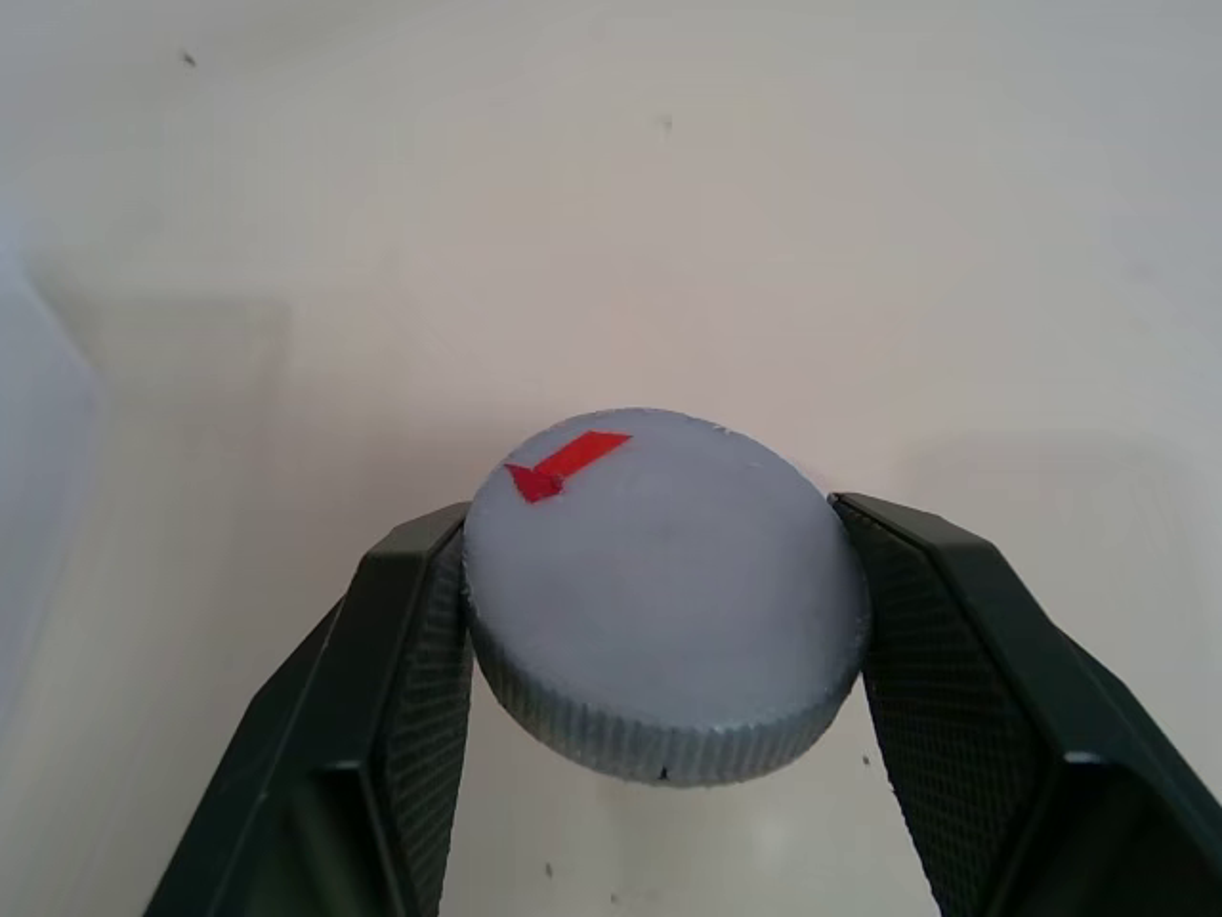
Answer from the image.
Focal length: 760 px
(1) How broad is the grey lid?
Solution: about 4.5cm
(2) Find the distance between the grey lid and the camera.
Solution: about 8.2cm
